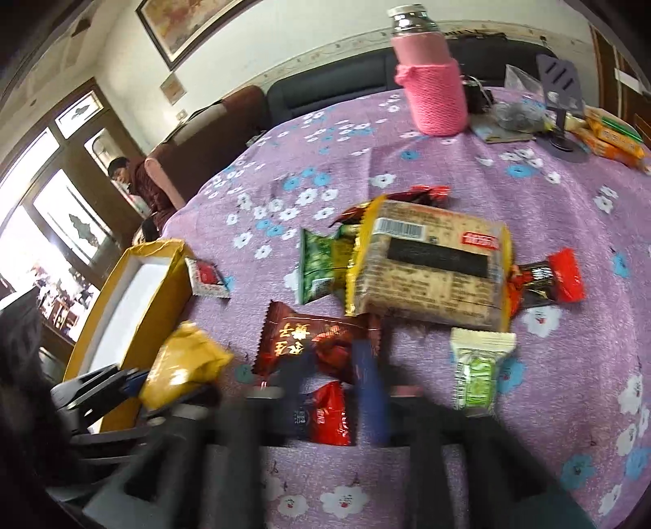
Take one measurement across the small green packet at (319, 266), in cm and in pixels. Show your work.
True size ≈ 2.9 cm
Edge pixels: (299, 266), (346, 268)
Size in pixels = sqrt((346 - 299)^2 + (268 - 266)^2) = 47 px
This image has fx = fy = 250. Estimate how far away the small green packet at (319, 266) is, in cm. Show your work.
Distance = focal length * true size / size in pixels = 250 * 2.9 / 47 = 15.4 cm
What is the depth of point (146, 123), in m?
1.926
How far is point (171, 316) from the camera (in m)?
0.230
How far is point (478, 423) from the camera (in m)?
0.059
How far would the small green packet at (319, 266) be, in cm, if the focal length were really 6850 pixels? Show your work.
Distance = focal length * true size / size in pixels = 6850 * 2.9 / 47 = 422.7 cm
